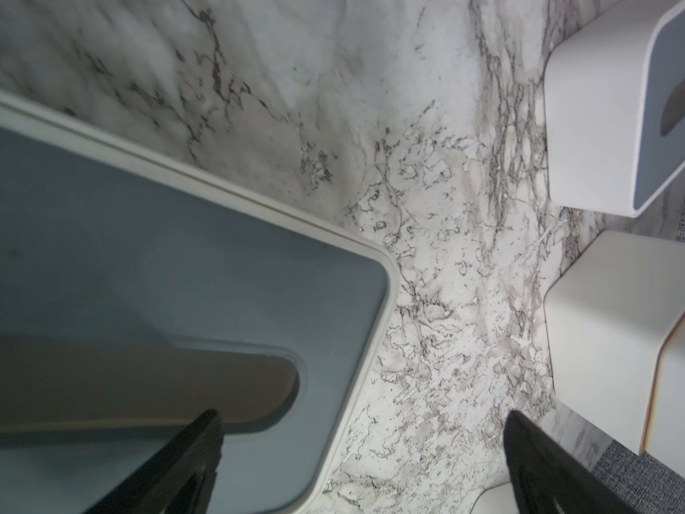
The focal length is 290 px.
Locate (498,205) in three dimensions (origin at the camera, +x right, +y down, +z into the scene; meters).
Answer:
(0.123, -0.038, 0.220)

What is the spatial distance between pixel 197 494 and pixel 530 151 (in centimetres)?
27.4

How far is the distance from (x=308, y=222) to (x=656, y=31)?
0.230 m

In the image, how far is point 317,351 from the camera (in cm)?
10.8

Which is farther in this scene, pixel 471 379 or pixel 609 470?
pixel 609 470

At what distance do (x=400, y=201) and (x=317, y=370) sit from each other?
110mm

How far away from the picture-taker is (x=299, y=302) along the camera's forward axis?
0.098 metres

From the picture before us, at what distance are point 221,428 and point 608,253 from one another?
38.6 centimetres

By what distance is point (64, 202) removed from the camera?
70 millimetres

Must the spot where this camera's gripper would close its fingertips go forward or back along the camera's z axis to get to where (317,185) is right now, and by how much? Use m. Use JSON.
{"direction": "forward", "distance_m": 0.058}

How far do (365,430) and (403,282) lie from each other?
116mm

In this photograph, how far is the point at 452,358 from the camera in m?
0.247

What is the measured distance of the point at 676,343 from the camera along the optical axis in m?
0.213

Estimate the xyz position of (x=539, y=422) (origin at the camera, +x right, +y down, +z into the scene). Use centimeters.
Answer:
(27.5, 21.5, 38.1)

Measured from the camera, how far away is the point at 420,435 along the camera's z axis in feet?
0.845

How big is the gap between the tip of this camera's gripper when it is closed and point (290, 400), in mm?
30

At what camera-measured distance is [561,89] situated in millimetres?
200

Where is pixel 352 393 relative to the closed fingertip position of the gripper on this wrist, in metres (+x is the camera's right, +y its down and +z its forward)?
(-0.001, 0.002, 0.027)

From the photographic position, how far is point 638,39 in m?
0.163

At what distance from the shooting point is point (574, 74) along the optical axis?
190 mm

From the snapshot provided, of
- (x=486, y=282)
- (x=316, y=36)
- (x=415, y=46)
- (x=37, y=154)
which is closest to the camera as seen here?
(x=37, y=154)

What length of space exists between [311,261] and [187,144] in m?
0.075

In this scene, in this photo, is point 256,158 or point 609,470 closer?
point 256,158

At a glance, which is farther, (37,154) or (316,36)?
(316,36)

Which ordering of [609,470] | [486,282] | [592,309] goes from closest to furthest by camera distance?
[486,282] → [592,309] → [609,470]

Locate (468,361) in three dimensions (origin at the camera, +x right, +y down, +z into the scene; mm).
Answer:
(119, 92, 261)

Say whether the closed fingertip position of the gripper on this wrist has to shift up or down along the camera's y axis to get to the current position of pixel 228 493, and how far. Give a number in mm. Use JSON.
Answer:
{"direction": "down", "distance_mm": 32}
